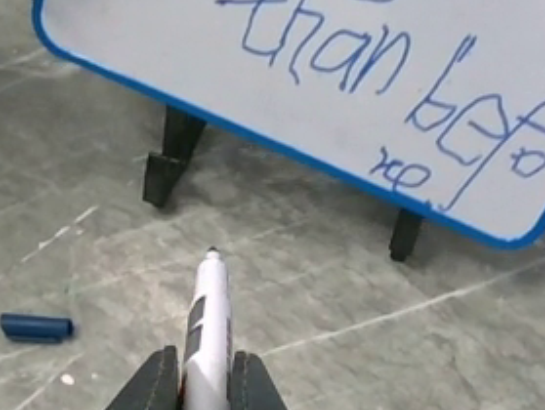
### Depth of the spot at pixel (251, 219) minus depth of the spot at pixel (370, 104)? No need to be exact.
About 7 cm

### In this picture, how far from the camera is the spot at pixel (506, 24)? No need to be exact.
About 37 cm

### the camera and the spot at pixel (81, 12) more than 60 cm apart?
Nope

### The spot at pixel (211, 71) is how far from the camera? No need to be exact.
About 41 cm

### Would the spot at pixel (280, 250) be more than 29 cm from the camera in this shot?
Yep

